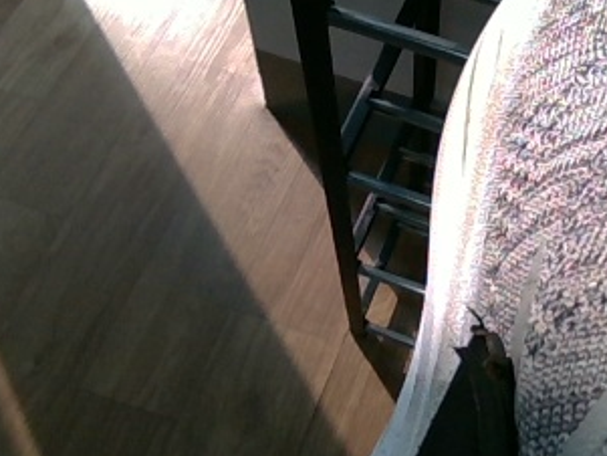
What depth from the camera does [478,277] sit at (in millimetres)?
108

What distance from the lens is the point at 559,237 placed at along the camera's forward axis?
9.3cm

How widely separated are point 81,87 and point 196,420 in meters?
0.40

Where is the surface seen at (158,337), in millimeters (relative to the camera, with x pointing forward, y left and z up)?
(794, 132, -102)

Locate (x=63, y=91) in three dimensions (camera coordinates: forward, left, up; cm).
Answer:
(93.4, 26.1, 15.2)

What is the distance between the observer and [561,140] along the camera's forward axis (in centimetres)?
10.6

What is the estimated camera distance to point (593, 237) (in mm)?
88

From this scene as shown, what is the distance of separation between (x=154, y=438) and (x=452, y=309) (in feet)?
2.21

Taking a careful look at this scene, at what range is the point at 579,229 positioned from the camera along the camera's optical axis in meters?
0.09

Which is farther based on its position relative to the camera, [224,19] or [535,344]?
[224,19]

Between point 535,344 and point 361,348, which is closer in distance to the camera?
point 535,344

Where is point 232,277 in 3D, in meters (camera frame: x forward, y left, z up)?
(0.813, 0.066, -0.047)

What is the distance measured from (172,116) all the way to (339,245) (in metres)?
0.41

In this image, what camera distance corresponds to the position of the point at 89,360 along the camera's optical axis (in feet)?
2.60

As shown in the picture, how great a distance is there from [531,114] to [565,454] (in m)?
0.06

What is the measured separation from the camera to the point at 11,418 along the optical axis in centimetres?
77.6

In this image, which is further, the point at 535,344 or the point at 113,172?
the point at 113,172

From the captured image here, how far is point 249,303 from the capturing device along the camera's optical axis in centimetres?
79.9

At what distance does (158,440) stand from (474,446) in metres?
0.71

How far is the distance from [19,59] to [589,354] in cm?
96.8

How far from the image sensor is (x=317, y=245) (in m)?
0.82
